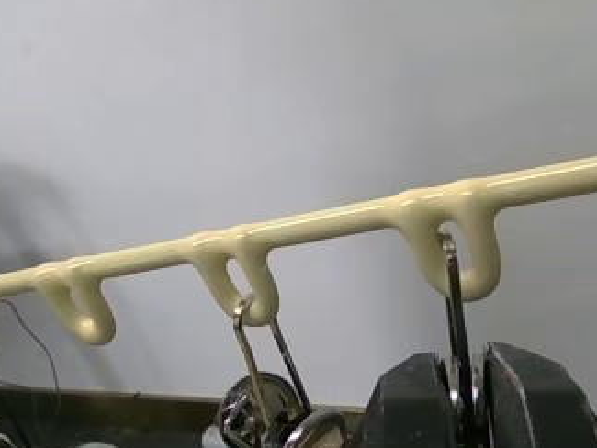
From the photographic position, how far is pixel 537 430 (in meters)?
0.07

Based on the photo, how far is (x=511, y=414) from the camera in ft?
0.26

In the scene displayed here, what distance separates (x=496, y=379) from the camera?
90mm

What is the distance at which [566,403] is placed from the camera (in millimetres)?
77

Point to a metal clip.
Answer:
(452, 287)

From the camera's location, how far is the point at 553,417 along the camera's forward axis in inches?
2.92
